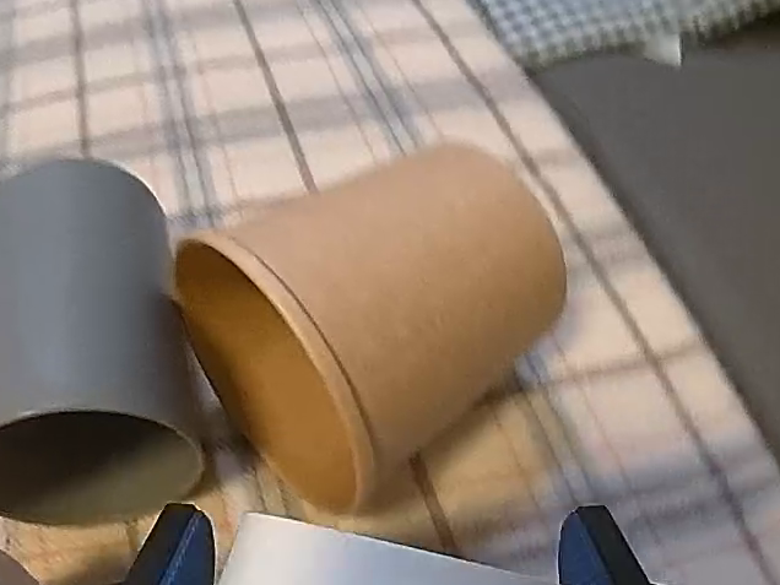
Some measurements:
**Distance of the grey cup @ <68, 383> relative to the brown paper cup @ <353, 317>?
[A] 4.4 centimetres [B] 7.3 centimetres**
[B]

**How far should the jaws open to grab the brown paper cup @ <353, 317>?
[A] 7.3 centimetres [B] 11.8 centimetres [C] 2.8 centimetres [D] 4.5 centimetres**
[A]

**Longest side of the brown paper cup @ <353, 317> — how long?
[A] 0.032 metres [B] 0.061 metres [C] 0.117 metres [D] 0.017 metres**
[C]

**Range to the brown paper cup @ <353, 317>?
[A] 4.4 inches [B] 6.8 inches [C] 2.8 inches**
[B]

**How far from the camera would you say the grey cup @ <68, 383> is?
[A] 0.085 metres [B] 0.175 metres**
[B]

